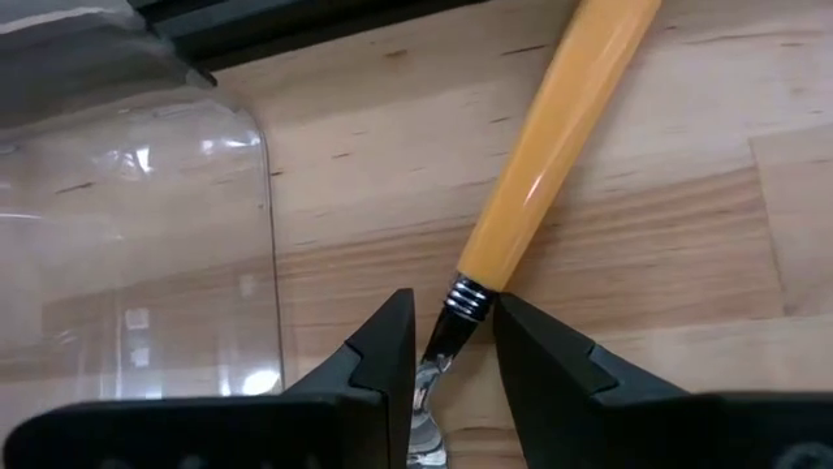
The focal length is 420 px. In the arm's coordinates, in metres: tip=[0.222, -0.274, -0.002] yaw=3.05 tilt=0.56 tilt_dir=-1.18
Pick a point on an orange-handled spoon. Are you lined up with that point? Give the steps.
Orange-handled spoon: pixel (553, 155)
Going straight down, the gripper lands at: (465, 304)
Gap right in the picture ~ 0.023 m
Gap up in the picture ~ 0.036 m
Picture right, in the arm's axes = (cos(yaw), sin(yaw)) = (cos(3.05), sin(3.05)) = (-0.996, 0.091)
Picture up, in the arm's axes = (-sin(yaw), cos(yaw)) = (-0.091, -0.996)
Move = gap right * picture right + gap up * picture up = 0.023 * (-0.996, 0.091) + 0.036 * (-0.091, -0.996) = (-0.026, -0.034) m
Target = tip + move = (0.222, -0.274) + (-0.026, -0.034) = (0.196, -0.308) m
Length of the move = sqrt((-0.026)**2 + (-0.034)**2) = 0.043 m
Lined up (within 0.02 m)? 0.043 >= 0.02, so no
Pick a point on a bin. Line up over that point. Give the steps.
Bin: pixel (143, 235)
Going straight down, the gripper lands at: (465, 304)
Gap right in the picture ~ -0.110 m
Gap up in the picture ~ 0.021 m
Picture right, in the arm's axes = (cos(yaw), sin(yaw)) = (cos(3.05), sin(3.05)) = (-0.996, 0.091)
Picture up, in the arm's axes = (-sin(yaw), cos(yaw)) = (-0.091, -0.996)
Move = gap right * picture right + gap up * picture up = -0.110 * (-0.996, 0.091) + 0.021 * (-0.091, -0.996) = (0.108, -0.031) m
Target = tip + move = (0.222, -0.274) + (0.108, -0.031) = (0.330, -0.305) m
Length of the move = sqrt(0.108**2 + (-0.031)**2) = 0.112 m
Lined up already (within 0.02 m)? 0.112 >= 0.02, so no
